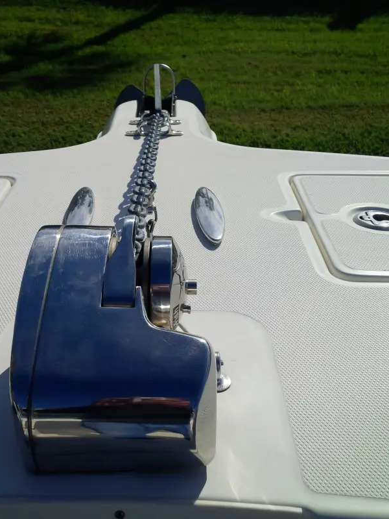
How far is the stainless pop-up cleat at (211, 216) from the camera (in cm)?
105.8
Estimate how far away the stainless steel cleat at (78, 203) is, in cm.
106.8
